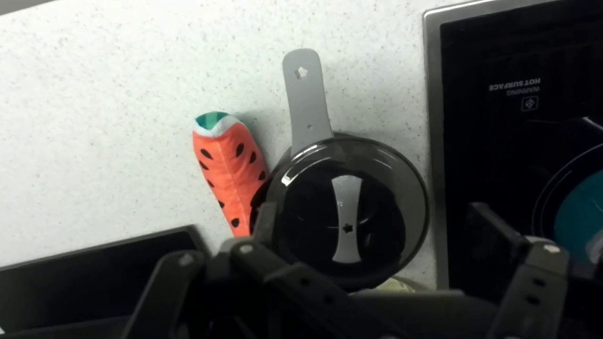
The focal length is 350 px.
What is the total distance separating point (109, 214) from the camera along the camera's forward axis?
0.37 metres

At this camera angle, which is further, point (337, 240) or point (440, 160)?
point (440, 160)

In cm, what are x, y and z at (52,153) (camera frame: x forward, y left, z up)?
(34.6, 25.0, 1.7)

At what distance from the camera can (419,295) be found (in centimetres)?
9.5

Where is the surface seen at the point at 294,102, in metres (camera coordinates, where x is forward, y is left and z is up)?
(0.212, 0.005, 0.041)

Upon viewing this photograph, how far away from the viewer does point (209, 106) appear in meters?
0.30

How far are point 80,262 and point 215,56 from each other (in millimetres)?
291

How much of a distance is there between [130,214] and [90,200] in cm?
4.5

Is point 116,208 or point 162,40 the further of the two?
point 116,208

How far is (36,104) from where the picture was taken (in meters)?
0.32

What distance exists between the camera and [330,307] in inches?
3.21

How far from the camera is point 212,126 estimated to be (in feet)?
0.77

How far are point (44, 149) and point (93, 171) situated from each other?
0.05 m

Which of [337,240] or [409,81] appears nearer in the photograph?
[337,240]

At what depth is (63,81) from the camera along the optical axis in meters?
0.31

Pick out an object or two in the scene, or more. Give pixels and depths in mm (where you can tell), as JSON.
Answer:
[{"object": "glass lid", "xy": [384, 189]}, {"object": "watermelon toy", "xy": [231, 174], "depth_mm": 263}]

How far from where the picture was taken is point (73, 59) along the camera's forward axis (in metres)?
0.30

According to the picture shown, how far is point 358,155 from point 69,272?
0.38 metres
